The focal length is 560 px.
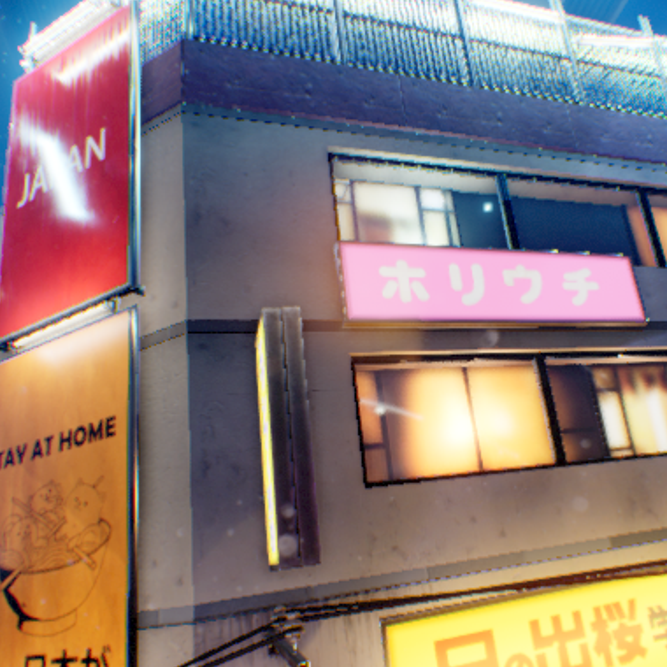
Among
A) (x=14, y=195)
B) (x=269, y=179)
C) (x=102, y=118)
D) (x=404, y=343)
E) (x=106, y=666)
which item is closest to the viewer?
(x=106, y=666)

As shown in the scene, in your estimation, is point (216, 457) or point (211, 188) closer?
point (216, 457)

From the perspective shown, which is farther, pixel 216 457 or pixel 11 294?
pixel 11 294

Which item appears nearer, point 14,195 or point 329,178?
point 329,178

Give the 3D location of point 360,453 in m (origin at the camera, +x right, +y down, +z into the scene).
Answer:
(0.35, 1.40, 6.42)

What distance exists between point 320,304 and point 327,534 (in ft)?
8.94

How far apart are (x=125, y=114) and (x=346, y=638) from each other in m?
6.95

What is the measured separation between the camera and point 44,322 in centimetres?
780

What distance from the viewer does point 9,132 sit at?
26.0 m

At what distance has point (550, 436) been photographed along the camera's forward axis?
23.2ft

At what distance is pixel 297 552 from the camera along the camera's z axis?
16.6ft

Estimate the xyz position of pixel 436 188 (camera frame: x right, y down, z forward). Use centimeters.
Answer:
(167, -227, 890)

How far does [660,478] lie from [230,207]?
670 centimetres

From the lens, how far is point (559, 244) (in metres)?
9.05

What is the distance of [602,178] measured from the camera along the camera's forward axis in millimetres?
8919

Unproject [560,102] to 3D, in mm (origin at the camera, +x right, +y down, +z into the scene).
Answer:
(3891, -3898, 9318)

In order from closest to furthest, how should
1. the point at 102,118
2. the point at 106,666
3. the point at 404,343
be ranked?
the point at 106,666 < the point at 404,343 < the point at 102,118

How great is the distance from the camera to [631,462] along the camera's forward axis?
7.02 meters

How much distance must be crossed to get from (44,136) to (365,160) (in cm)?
461

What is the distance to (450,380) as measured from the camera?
7.68 m

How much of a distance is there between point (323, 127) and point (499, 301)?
3.42 meters

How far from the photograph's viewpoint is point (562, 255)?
26.0 ft

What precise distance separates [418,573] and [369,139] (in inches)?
230
